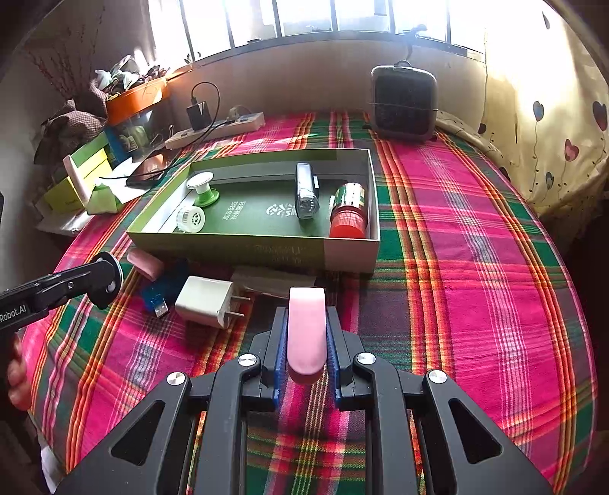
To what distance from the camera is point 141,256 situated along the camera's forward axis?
187 mm

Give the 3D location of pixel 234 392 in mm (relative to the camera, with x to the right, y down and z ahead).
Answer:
(-22, 43, 62)

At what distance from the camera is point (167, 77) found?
1.610 ft

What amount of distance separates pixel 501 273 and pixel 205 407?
23.2 cm

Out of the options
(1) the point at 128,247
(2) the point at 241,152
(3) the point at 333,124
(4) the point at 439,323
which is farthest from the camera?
(3) the point at 333,124

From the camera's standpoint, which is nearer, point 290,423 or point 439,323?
point 290,423

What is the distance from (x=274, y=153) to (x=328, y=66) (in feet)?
1.27

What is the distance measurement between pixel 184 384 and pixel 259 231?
17.0cm

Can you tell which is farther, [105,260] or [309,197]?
[309,197]

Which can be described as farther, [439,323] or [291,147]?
[291,147]

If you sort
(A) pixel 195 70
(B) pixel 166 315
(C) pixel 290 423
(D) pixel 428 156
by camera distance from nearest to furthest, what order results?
(C) pixel 290 423, (B) pixel 166 315, (D) pixel 428 156, (A) pixel 195 70

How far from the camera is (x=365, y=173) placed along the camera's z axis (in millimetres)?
259

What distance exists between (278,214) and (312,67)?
47.2 centimetres

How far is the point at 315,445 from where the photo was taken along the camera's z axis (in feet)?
0.33

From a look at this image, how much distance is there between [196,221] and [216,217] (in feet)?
0.08

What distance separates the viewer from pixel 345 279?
0.17 meters

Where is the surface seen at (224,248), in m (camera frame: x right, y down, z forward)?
(-0.063, -0.005, 0.181)

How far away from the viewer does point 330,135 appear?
1.233 ft

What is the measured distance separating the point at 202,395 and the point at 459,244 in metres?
0.22

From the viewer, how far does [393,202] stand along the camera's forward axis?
0.759 feet

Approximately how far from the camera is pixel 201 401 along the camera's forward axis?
2.46 inches

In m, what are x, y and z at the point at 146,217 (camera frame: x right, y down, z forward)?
(-0.178, -0.043, 0.221)

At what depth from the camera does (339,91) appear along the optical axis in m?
0.47
